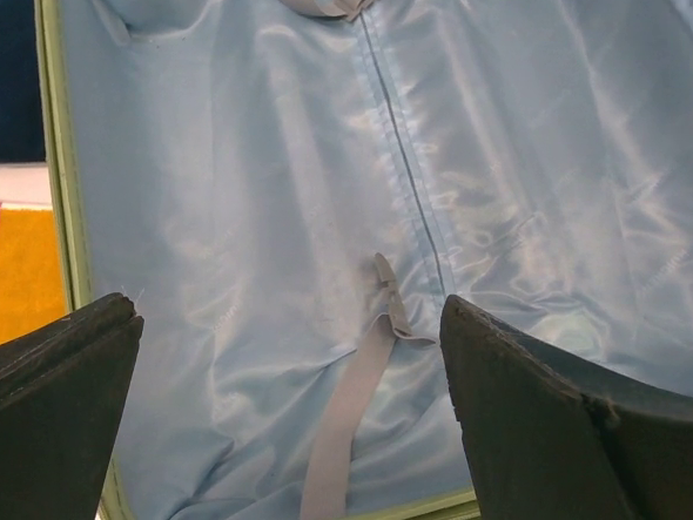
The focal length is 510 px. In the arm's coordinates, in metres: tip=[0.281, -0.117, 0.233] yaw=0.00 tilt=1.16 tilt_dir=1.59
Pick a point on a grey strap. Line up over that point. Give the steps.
Grey strap: pixel (348, 403)
Going straight down, the gripper lands at: (308, 351)
Gap right in the picture ≈ 0.025 m
Gap up in the picture ≈ -0.032 m
Picture right, in the arm's axes = (cos(yaw), sin(yaw)) = (cos(0.00), sin(0.00)) = (1.000, 0.000)
Picture up, in the arm's axes = (-sin(yaw), cos(yaw)) = (0.000, 1.000)
Move = gap right × picture right + gap up × picture up = 0.025 × (1.000, 0.000) + (-0.032) × (0.000, 1.000) = (0.025, -0.032) m
Goal = tip + move = (0.281, -0.117) + (0.025, -0.032) = (0.306, -0.149) m
Distance to move = √(0.025² + (-0.032)²) = 0.041 m
Already lined up (within 0.02 m)? 0.041 ≥ 0.02, so no
